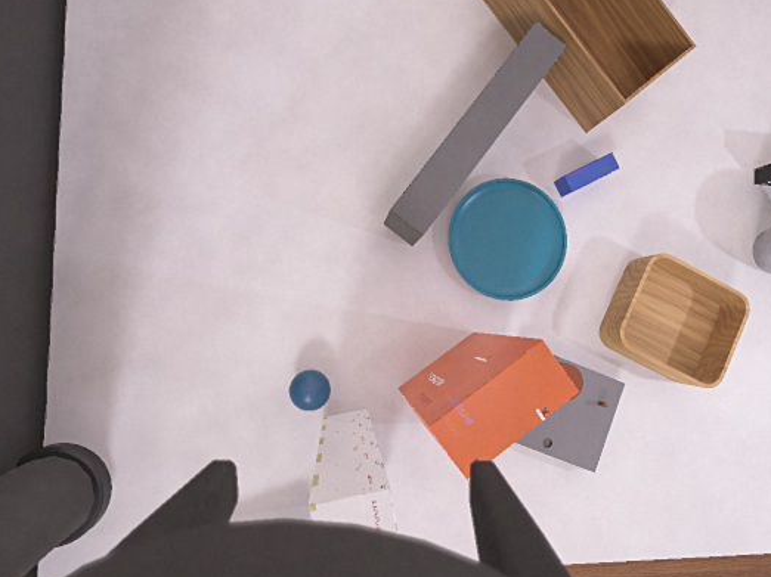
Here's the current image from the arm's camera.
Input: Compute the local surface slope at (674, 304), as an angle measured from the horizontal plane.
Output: 0 degrees.
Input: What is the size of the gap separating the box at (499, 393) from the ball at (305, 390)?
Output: 6.8 cm.
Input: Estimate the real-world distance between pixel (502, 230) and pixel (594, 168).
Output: 11.5 cm.
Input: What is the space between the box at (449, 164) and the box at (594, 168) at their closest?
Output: 8.0 cm.
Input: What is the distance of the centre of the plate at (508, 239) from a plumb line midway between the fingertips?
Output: 20.9 cm.
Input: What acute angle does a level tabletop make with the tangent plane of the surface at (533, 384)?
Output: 0 degrees.
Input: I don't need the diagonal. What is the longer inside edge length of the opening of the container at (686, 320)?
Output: 11.5 cm.
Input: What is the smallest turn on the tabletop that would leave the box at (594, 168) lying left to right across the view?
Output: 27 degrees.
